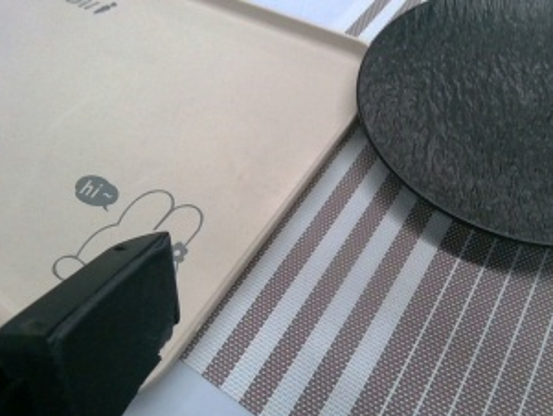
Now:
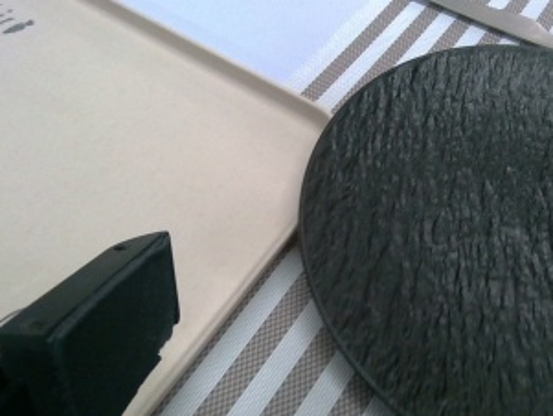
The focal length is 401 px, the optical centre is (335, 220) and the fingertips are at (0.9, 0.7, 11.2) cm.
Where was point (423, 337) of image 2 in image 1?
[465, 176]
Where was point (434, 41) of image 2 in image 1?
out of view
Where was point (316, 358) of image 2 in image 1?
[379, 206]
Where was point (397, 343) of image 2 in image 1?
[447, 184]
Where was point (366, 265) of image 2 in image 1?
[415, 132]
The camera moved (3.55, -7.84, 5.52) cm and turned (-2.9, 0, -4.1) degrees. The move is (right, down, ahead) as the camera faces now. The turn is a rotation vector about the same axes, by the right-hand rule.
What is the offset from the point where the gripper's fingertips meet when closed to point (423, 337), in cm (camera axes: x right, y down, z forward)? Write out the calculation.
In image 1: (465, 176)
Lens distortion: small
Corrected for the turn = (465, 176) rotated by (2.9, 0, 4.1) degrees = (469, 165)
Shift in y = 165 - 337 = -172 px
Pixels from centre = 165 - 220 = -55 px
Depth = (focal length × move down - pixels from centre × move ahead) / shift = (401 × (-7.84) - (-55) × 5.52) / (-172) = (-3143.84 - (-303.6)) / (-172) = -2840.24 / (-172) = 16.5 cm
Right of the camera = (x - centre x) × depth / focal length = (423 - 335) × 16.5 / 401 = 3.6 cm
Down from the camera = (y - centre y) × depth / focal length = (337 - 220) × 16.5 / 401 = 4.8 cm
Offset = (right, down, depth) - fingertips = (3.6, 4.8, 16.5) - (0.9, 0.7, 11.2) = (2.7, 4.1, 5.3) cm
Is that point where the fingertips would close? no
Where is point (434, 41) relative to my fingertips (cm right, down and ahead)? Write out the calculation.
In image 1: out of view, so can't triangulate
Estimated depth ≈ 26.2 cm
Right of the camera = (x - centre x) × depth / focal length = (434 - 335) × 26.2 / 401 = 6.5 cm
Down from the camera = (y - centre y) × depth / focal length = (41 - 220) × 26.2 / 401 = -11.7 cm
Offset = (right, down, depth) - fingertips = (6.5, -11.7, 26.2) - (0.9, 0.7, 11.2) = (5.6, -12.4, 15.0) cm
Is that point where the fingertips would close? no
